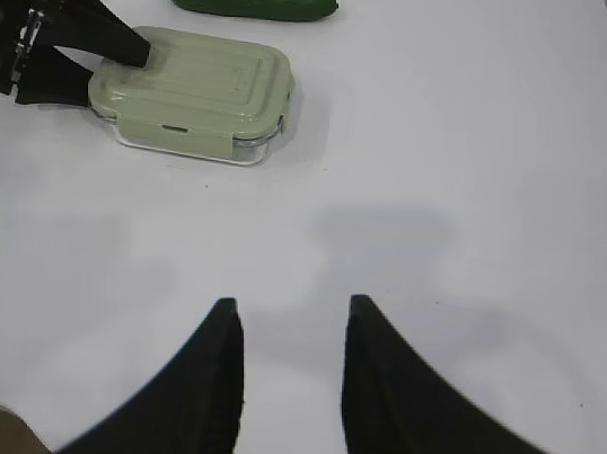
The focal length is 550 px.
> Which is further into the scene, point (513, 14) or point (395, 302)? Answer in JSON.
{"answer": "point (513, 14)"}
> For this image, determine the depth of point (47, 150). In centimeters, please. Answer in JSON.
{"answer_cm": 44.1}
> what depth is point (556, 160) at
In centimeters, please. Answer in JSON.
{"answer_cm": 47.6}
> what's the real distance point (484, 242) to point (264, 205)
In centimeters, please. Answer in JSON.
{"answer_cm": 16.9}
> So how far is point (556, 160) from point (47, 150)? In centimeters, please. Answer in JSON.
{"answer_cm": 42.1}
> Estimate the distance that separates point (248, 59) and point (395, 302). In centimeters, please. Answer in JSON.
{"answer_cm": 22.4}
